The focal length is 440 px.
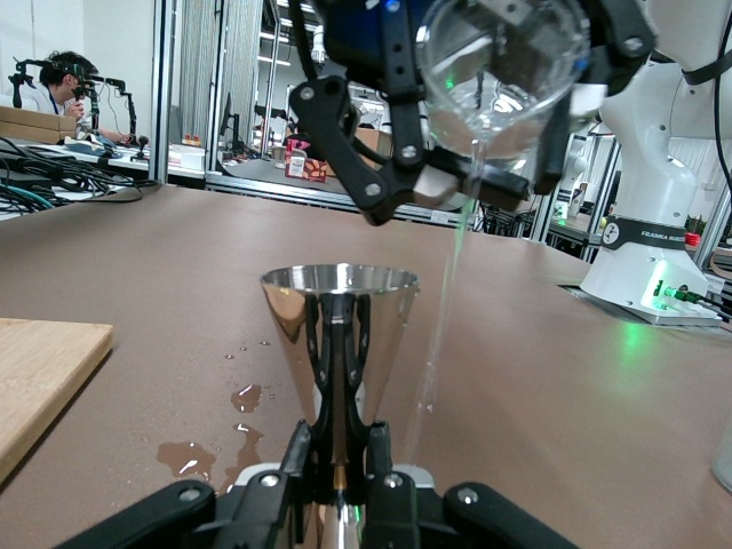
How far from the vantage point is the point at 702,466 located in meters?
0.327

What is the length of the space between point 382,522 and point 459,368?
33.7 cm

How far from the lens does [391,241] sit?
1023 millimetres

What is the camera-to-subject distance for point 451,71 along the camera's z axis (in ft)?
0.648

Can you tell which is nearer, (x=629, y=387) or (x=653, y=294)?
(x=629, y=387)

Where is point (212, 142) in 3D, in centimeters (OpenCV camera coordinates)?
(-66.8, -58.1, 186.8)

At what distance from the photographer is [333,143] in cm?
22.0

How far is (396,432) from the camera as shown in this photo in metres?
0.303

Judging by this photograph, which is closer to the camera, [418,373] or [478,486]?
[478,486]

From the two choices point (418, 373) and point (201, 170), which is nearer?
point (418, 373)

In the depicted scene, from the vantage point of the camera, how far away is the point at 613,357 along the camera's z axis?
0.523 metres

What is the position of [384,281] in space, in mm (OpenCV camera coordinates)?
(5, 1, 165)

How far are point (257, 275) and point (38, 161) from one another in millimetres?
691

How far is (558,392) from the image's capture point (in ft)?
1.331

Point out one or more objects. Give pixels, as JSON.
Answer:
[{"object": "glass", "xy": [503, 63]}]

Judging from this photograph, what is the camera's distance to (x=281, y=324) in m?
0.122

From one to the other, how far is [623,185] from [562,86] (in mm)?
638

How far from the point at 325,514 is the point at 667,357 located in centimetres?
57.2
